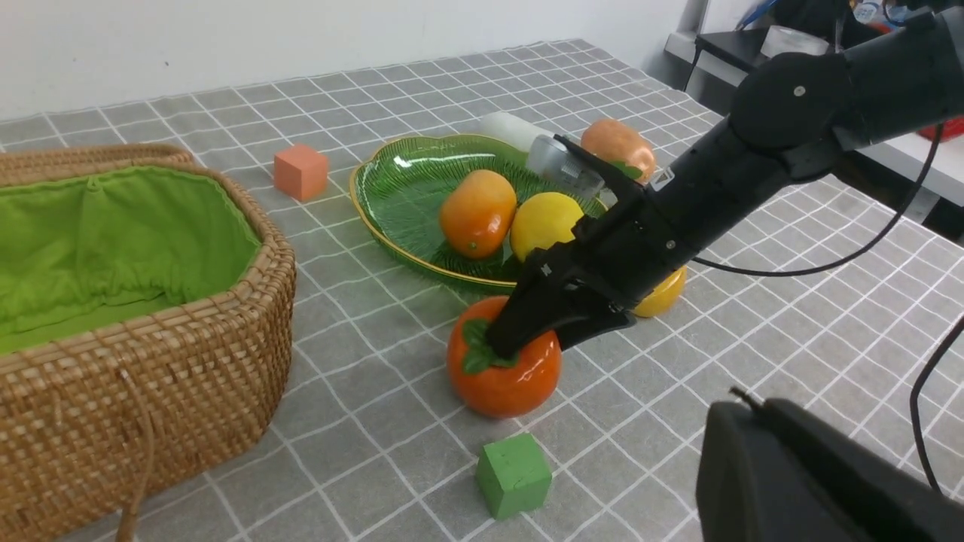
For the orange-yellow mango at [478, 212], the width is 6.4 cm.
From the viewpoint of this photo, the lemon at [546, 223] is 61.1 cm away.
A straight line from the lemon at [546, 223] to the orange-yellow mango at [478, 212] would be 6.3 cm long.
